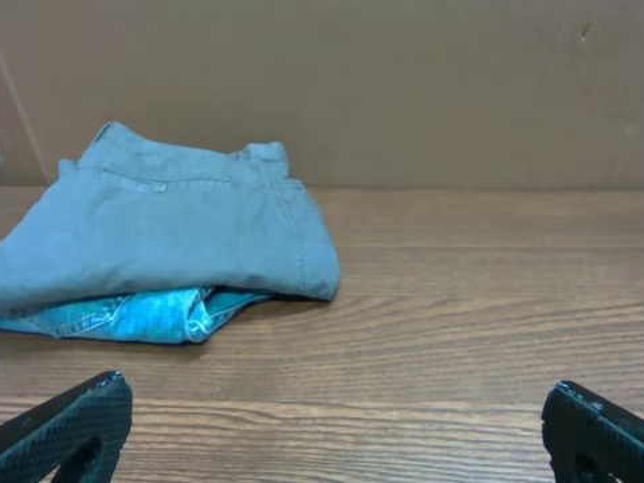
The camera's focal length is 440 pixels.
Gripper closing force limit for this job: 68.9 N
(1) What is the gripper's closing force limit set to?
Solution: 68.9 N
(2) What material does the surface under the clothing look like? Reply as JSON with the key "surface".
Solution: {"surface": "wood"}
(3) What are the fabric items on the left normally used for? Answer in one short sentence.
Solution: They are normally worn as clothing.
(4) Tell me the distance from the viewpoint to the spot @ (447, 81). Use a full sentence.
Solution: The distance from the camera to the spot @ (447, 81) is 527 mm.
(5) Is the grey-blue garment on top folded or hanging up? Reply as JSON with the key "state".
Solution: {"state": "folded"}
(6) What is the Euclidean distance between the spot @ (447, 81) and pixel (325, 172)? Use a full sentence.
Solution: The direct distance between the spot @ (447, 81) and pixel (325, 172) works out to 199 mm.
